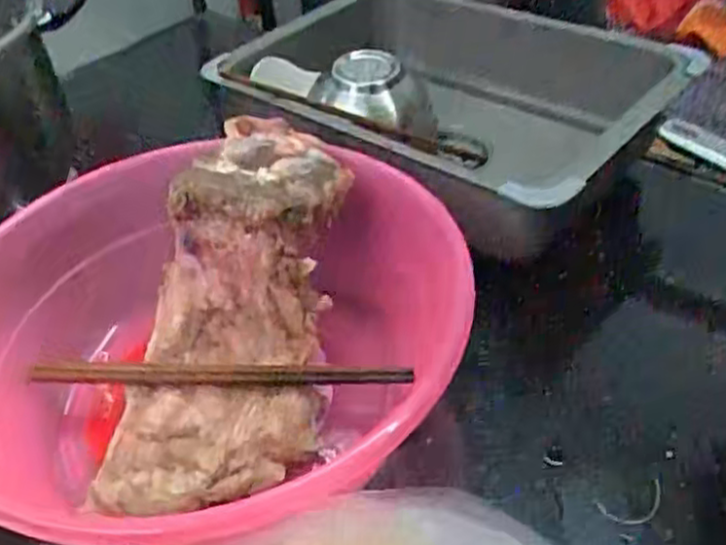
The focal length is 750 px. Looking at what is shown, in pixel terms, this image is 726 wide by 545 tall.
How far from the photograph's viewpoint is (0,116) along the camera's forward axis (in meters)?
0.739

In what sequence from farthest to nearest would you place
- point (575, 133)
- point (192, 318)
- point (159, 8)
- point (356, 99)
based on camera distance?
1. point (159, 8)
2. point (575, 133)
3. point (356, 99)
4. point (192, 318)

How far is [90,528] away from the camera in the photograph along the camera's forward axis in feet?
1.070

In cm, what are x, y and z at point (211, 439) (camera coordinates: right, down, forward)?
(-9.1, 10.0, 45.0)

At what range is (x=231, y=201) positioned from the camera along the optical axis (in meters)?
0.463

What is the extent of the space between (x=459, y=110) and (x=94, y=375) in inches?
16.22

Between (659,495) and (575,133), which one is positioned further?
(575,133)

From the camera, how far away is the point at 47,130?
29.33 inches

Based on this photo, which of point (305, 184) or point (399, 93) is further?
point (399, 93)

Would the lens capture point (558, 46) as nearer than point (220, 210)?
No

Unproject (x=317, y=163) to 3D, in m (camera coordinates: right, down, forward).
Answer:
(-0.031, -0.074, 0.510)

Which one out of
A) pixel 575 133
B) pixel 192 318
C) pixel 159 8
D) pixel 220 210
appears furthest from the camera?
pixel 159 8

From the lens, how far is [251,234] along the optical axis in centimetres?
48.2

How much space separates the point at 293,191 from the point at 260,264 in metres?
0.059

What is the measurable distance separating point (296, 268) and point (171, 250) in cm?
9.5

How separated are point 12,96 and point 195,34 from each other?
207mm

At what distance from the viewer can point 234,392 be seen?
47.8cm

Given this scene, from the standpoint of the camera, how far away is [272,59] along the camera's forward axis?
2.298ft

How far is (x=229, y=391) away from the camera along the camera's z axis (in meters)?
0.479

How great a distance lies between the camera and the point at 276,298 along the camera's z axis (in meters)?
0.498

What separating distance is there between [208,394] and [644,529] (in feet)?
0.878

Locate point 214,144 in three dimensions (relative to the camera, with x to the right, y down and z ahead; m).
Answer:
(-0.108, -0.093, 0.546)

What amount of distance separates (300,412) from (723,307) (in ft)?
1.044
